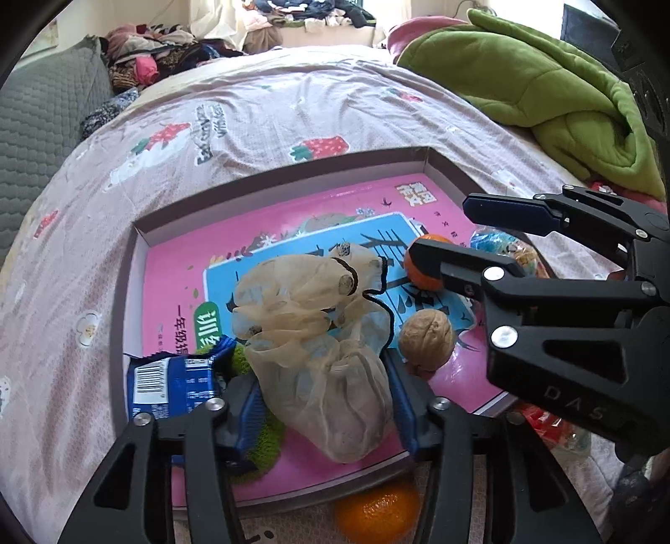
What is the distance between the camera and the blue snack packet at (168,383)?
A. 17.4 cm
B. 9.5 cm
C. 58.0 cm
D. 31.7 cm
B
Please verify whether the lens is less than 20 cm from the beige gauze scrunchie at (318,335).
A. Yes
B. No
A
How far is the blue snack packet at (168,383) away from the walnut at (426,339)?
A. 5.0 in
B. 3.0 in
A
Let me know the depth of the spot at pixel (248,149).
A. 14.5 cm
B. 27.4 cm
B
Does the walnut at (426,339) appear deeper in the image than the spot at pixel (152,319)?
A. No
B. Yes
A
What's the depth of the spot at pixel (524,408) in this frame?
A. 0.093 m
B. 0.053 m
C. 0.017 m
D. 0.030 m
A
